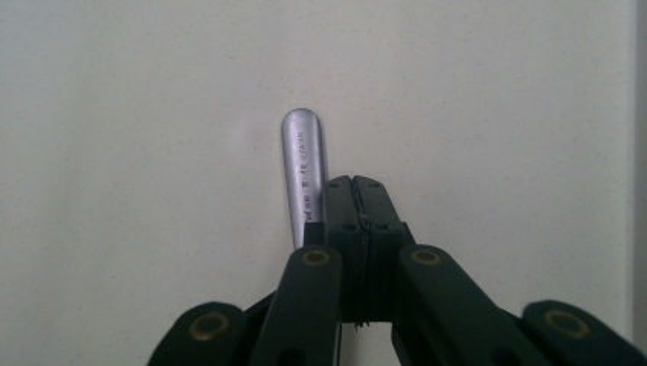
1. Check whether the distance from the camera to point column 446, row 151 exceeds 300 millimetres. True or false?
false
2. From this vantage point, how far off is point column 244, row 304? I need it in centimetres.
It's about 10.9 centimetres away.
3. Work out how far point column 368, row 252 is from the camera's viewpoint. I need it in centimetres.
7.7 centimetres from the camera.
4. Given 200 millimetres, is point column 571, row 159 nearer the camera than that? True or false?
true
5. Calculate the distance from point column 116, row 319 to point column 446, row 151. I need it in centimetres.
Just about 12.5 centimetres.
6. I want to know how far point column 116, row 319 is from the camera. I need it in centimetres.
Somewhere near 11.0 centimetres.
